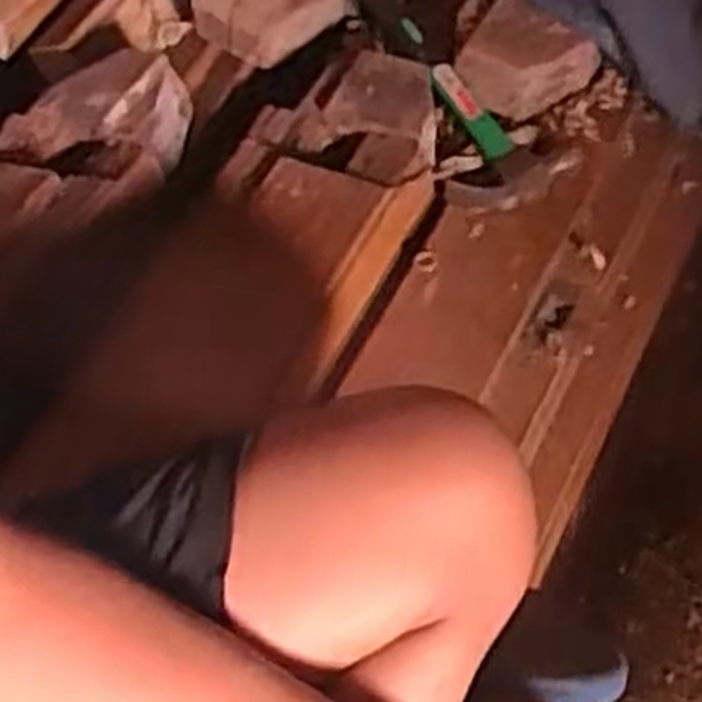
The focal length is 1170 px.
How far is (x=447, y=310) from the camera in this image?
801mm

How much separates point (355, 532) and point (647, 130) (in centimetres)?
51.5

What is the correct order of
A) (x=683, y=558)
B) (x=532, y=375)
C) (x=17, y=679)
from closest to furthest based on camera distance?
(x=17, y=679)
(x=532, y=375)
(x=683, y=558)

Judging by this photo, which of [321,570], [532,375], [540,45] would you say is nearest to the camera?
[321,570]

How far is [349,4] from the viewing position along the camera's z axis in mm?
930

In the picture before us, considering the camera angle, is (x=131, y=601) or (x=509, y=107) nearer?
(x=131, y=601)

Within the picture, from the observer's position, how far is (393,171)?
30.95 inches

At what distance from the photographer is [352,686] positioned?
490 millimetres

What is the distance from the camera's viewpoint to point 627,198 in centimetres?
86.4

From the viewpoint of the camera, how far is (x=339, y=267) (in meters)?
0.765

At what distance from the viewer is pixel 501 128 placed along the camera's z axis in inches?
33.85

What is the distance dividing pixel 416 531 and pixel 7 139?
508mm

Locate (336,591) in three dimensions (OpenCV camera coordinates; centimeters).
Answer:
(-0.6, 10.1, 48.7)

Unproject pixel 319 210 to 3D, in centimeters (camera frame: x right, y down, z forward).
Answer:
(-2.0, -9.4, 78.9)

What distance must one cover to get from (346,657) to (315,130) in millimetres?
452

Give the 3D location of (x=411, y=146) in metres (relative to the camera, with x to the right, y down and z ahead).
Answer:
(0.042, -0.140, 0.803)

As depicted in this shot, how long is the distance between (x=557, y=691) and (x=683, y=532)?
0.492 meters

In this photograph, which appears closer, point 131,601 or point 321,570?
point 131,601

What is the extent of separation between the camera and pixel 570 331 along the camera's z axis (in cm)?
77.7

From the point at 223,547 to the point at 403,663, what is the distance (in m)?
0.091

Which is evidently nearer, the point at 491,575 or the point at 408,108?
the point at 491,575

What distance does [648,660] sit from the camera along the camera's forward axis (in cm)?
96.7

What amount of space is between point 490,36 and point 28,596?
22.73 inches
